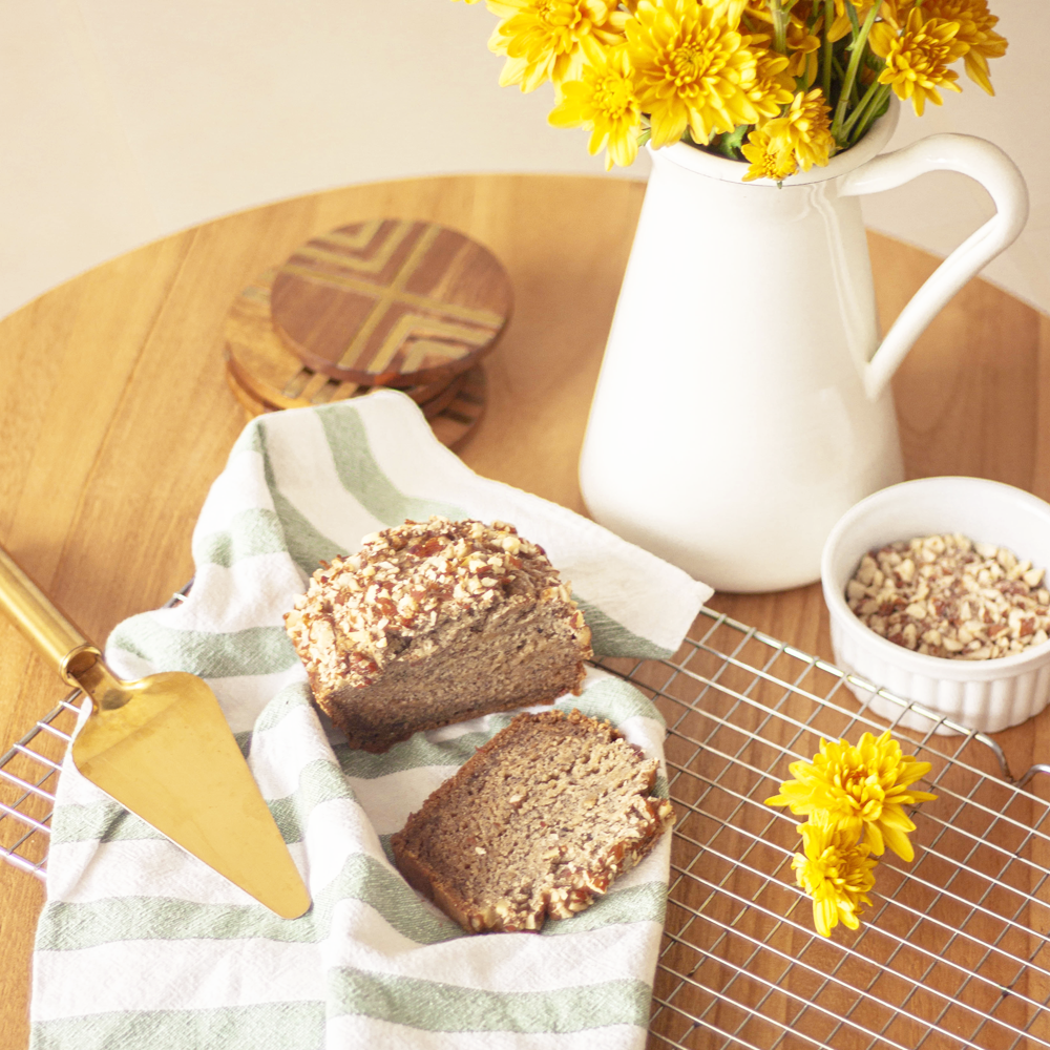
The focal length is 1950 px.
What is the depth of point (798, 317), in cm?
75.4
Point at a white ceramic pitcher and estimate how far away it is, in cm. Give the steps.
Pixel: (764, 356)
Edge pixels: (659, 553), (895, 100)
Size in pixels = √((895 - 659)² + (553 - 100)²) = 511 px
Actual size ≈ 20.2 cm
Depth = focal length · actual size / size in pixels = 1950 · 20.2 / 511 = 77.1 cm
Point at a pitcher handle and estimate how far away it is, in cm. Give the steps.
Pixel: (965, 254)
Edge pixels: (877, 397), (973, 137)
Size in pixels = √((973 - 877)² + (397 - 137)²) = 277 px
Actual size ≈ 10.3 cm
Depth = focal length · actual size / size in pixels = 1950 · 10.3 / 277 = 72.5 cm
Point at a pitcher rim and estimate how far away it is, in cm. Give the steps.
Pixel: (801, 177)
Edge pixels: (654, 163), (887, 142)
Size in pixels = √((887 - 654)² + (163 - 142)²) = 234 px
Actual size ≈ 8.5 cm
Depth = focal length · actual size / size in pixels = 1950 · 8.5 / 234 = 70.8 cm
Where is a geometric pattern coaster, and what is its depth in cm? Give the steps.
Pixel: (391, 302)
Edge pixels: (271, 305), (510, 300)
Size in pixels = √((510 - 271)² + (305 - 300)²) = 239 px
Actual size ≈ 11.3 cm
Depth = focal length · actual size / size in pixels = 1950 · 11.3 / 239 = 92.2 cm
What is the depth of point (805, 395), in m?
0.77
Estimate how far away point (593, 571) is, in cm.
81.8
